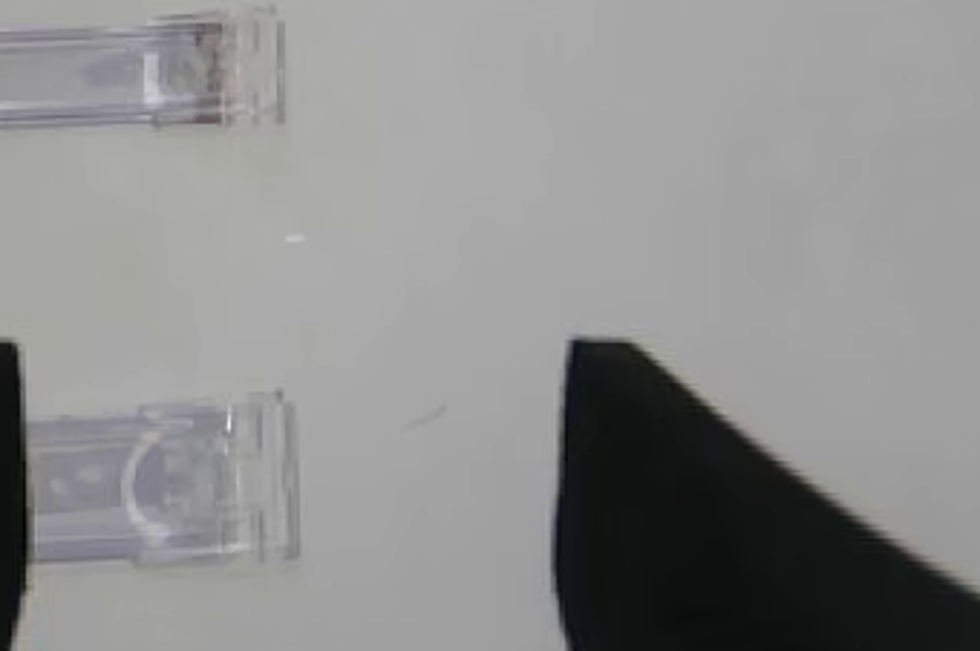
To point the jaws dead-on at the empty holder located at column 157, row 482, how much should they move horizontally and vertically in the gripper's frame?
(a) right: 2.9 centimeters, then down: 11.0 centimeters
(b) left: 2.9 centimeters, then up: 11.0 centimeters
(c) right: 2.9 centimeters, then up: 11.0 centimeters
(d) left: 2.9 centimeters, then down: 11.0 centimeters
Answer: d
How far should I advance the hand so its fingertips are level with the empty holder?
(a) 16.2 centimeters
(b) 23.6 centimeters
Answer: a
